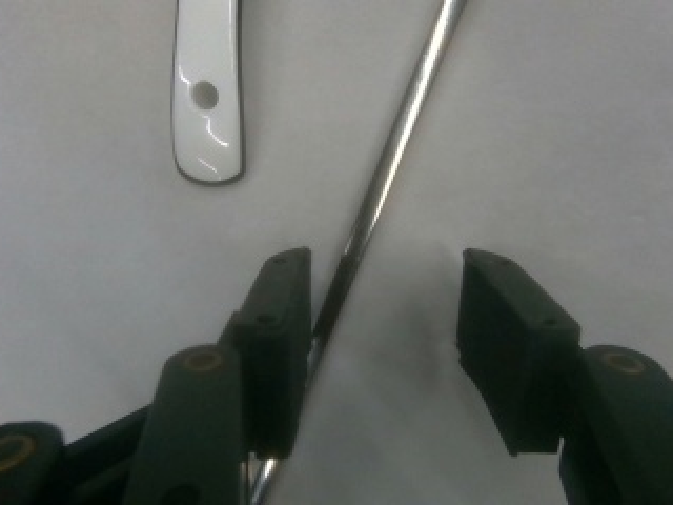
1. Give the depth of the thin metal rod at column 396, row 135 relative to the camera. I need it in m.
The camera's distance to the thin metal rod at column 396, row 135 comes out to 0.11 m.
2. distance from camera to the point at column 169, row 110 in m?
From the lens, the point at column 169, row 110 is about 0.12 m away.
3. Tell me how far into the scene the point at column 451, row 468 sits, measured from the camera. I need it in m.
The point at column 451, row 468 has a depth from the camera of 0.12 m.
4. Of the point at column 558, row 367 and the point at column 70, row 423, which one is farther from the camera?
Looking at the point at column 70, row 423 and the point at column 558, row 367, the one further back is the point at column 70, row 423.
